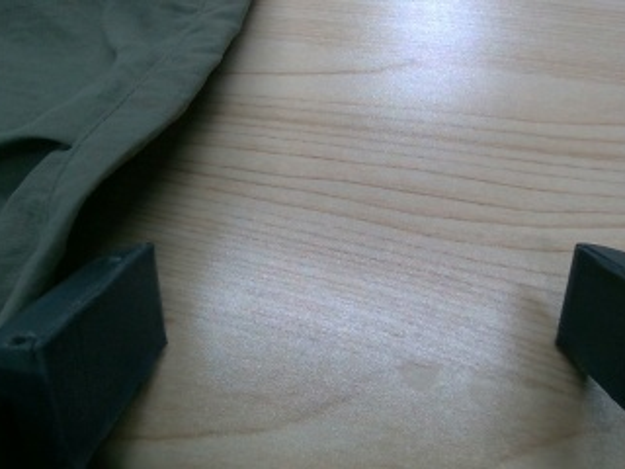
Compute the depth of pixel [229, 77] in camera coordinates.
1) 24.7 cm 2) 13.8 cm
2
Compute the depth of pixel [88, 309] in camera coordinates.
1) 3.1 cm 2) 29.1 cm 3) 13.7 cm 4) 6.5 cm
4
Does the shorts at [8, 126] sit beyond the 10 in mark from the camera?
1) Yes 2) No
2
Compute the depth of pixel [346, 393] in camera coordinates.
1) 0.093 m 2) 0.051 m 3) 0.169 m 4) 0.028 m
1
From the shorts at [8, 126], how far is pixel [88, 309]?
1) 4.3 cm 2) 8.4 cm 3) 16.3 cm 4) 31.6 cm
2
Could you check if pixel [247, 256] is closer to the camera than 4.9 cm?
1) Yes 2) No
2
